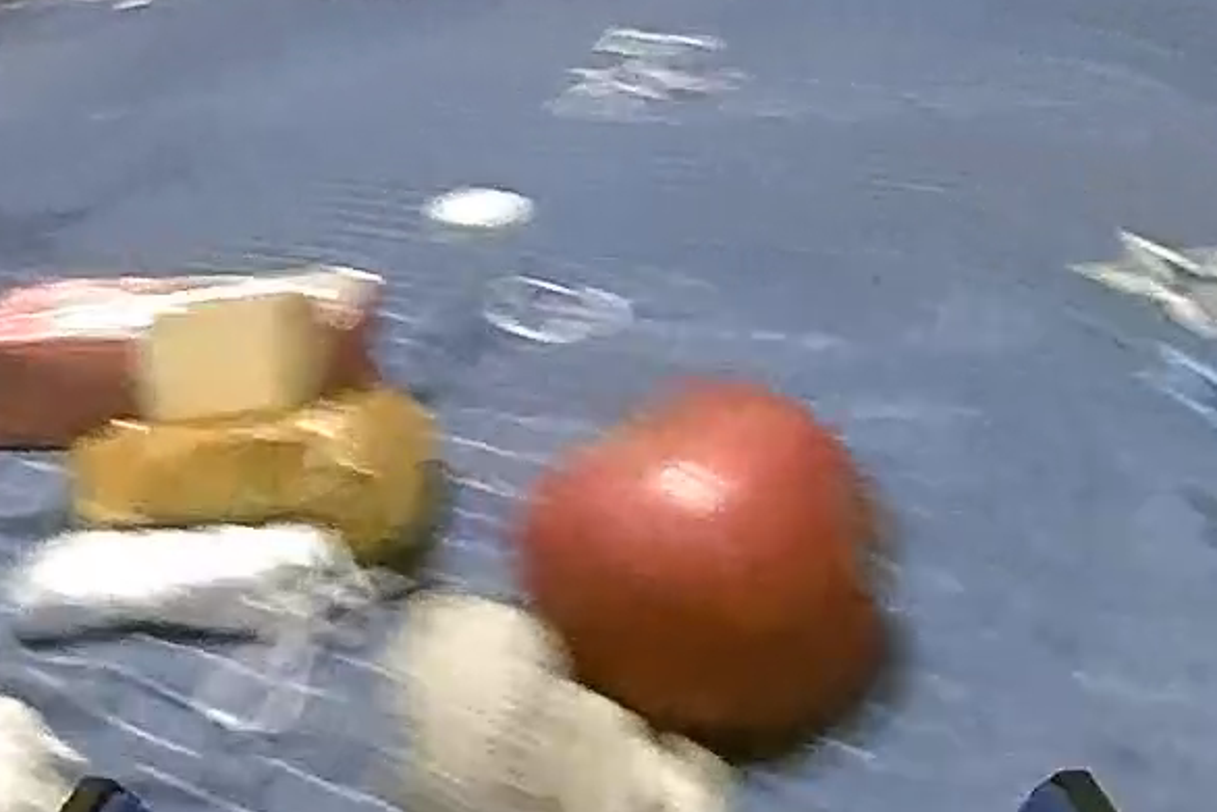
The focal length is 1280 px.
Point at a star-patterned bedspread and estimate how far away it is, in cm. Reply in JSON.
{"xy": [999, 73], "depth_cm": 57.2}
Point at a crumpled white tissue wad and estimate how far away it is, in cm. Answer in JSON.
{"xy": [553, 754], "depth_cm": 20.0}
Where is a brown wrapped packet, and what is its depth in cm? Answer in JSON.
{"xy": [254, 466], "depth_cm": 29.4}
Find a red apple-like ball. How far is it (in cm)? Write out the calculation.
Pixel: (711, 557)
Endpoints: (619, 425), (823, 731)
Apparent span = √((823 - 619)² + (731 - 425)²) = 368 px
Physical span ≈ 7.0 cm
Distance from the camera = focal length · physical span / apparent span = 1280 · 7.0 / 368 = 24.3 cm
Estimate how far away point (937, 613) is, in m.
0.261
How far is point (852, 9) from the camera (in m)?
0.699
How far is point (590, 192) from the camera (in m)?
0.498
